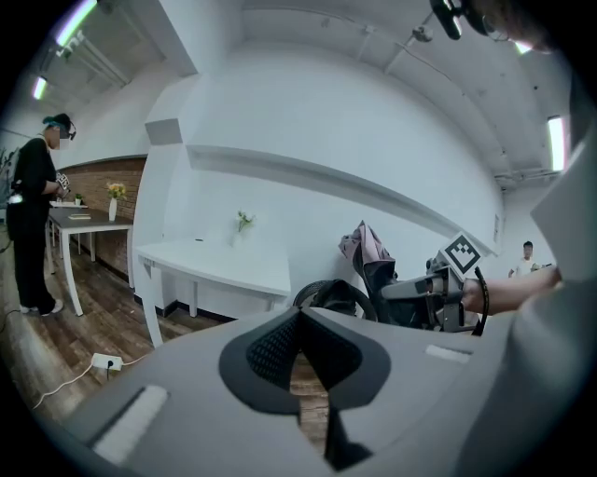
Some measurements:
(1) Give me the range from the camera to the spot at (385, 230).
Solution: 46.3in
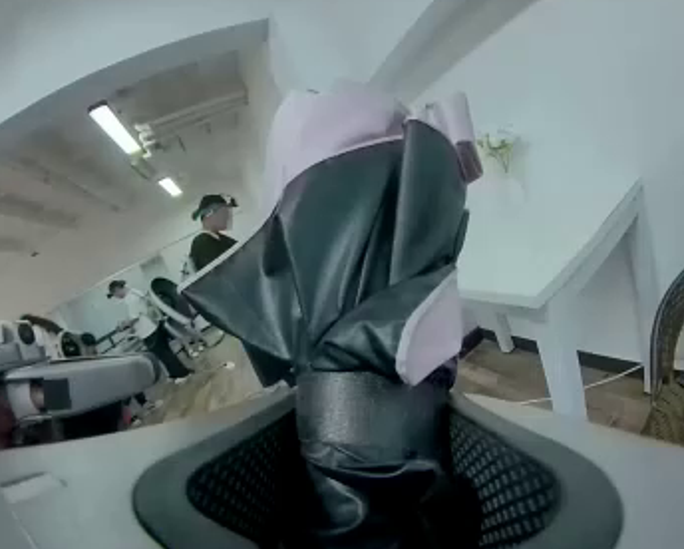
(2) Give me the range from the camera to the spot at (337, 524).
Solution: 3.3in
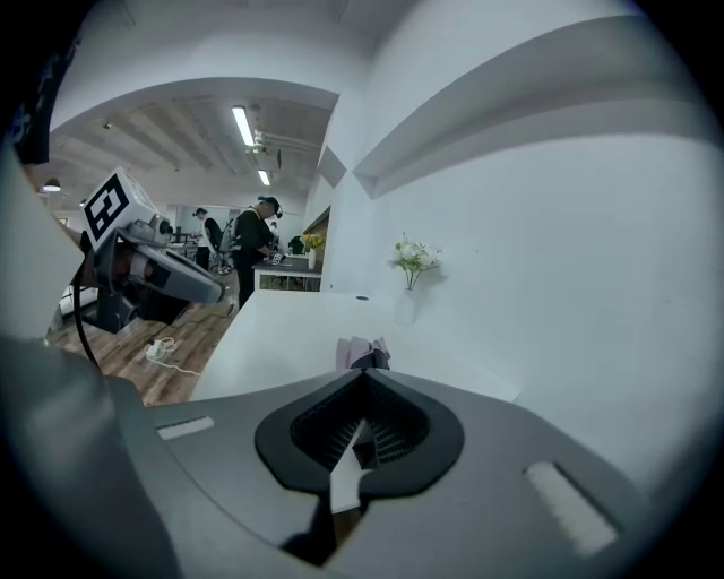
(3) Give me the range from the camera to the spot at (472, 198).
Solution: 15.9in
